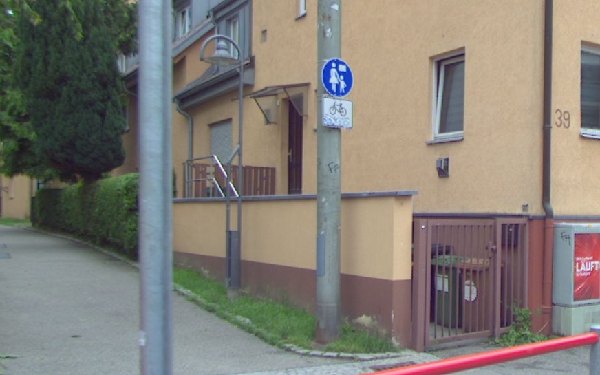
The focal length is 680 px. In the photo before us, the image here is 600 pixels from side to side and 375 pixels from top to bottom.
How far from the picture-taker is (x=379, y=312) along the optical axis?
7.52m

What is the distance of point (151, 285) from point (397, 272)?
16.5 feet

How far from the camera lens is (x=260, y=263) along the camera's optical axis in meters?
10.1

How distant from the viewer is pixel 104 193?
14.9 meters

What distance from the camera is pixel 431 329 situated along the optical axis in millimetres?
8506

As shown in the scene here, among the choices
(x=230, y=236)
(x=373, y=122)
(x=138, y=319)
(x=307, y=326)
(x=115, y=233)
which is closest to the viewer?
(x=307, y=326)

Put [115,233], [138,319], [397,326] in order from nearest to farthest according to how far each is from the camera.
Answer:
[397,326] < [138,319] < [115,233]

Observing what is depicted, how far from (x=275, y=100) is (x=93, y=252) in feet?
16.2

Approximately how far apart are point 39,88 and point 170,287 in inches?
287

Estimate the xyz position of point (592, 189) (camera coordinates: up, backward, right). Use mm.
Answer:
(-21, -8790, 3943)

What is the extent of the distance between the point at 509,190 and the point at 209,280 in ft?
16.8

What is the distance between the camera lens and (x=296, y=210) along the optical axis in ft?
30.1

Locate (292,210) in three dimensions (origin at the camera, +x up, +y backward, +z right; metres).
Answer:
(-0.31, -9.31, -0.09)

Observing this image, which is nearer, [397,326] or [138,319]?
[397,326]

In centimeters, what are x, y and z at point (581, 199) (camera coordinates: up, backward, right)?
(-15, -868, 374)

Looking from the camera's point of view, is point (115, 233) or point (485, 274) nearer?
point (485, 274)

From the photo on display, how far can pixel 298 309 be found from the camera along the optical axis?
881cm

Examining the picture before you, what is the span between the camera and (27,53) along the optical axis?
16499 millimetres

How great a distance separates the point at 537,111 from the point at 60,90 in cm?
1133

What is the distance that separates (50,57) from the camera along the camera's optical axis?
16064 millimetres

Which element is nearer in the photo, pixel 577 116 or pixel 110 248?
pixel 577 116

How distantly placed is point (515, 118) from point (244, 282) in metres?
4.67

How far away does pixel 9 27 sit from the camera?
6.29 meters
